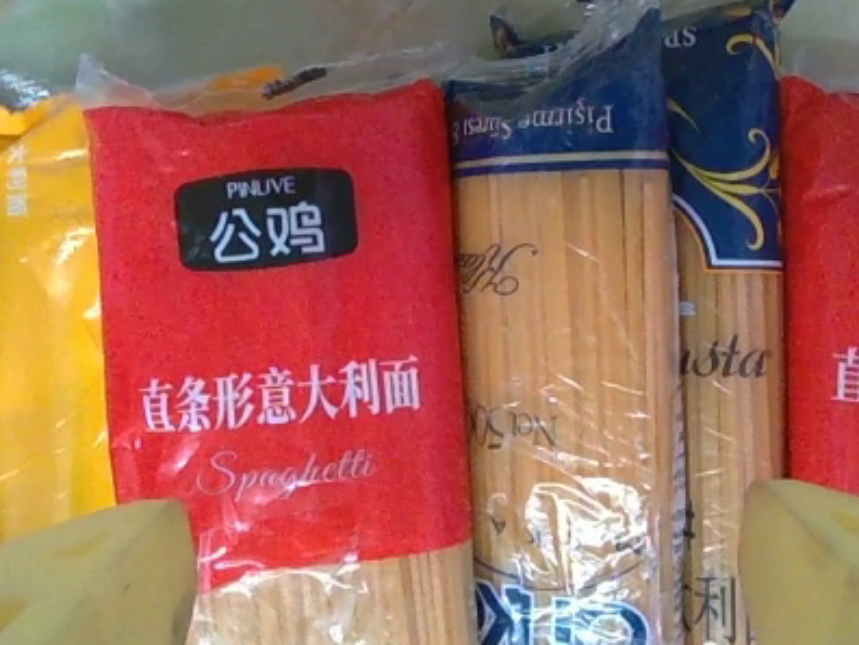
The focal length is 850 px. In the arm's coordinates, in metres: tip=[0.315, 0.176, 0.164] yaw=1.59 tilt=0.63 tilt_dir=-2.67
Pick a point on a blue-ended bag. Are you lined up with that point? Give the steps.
Blue-ended bag: at (562, 331)
Going straight down, the gripper lands at: (597, 420)
Gap right in the image ≈ -0.007 m
Gap up in the image ≈ 0.019 m
Image right, in the arm's axes = (cos(yaw), sin(yaw)) = (cos(1.59), sin(1.59)) = (-0.019, 1.000)
Image up, in the arm's axes = (-sin(yaw), cos(yaw)) = (-1.000, -0.019)
Move = gap right × image right + gap up × image up = -0.007 × (-0.019, 1.000) + 0.019 × (-1.000, -0.019) = (-0.019, -0.007) m
New position = tip + move = (0.315, 0.176) + (-0.019, -0.007) = (0.296, 0.169) m
Distance to move = √((-0.019)² + (-0.007)²) = 0.02025 m
Lined up (within 0.02 m)? 0.02025 ≥ 0.02, so no
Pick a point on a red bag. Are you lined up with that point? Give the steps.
Red bag: at (280, 331)
Going straight down, the gripper lands at: (597, 420)
Gap right in the image ≈ -0.066 m
Gap up in the image ≈ 0.020 m
Image right, in the arm's axes = (cos(yaw), sin(yaw)) = (cos(1.59), sin(1.59)) = (-0.019, 1.000)
Image up, in the arm's axes = (-sin(yaw), cos(yaw)) = (-1.000, -0.019)
Move = gap right × image right + gap up × image up = -0.066 × (-0.019, 1.000) + 0.020 × (-1.000, -0.019) = (-0.019, -0.066) m
New position = tip + move = (0.315, 0.176) + (-0.019, -0.066) = (0.296, 0.110) m
Distance to move = √((-0.019)² + (-0.066)²) = 0.069 m
Lined up (within 0.02 m)? 0.069 ≥ 0.02, so no
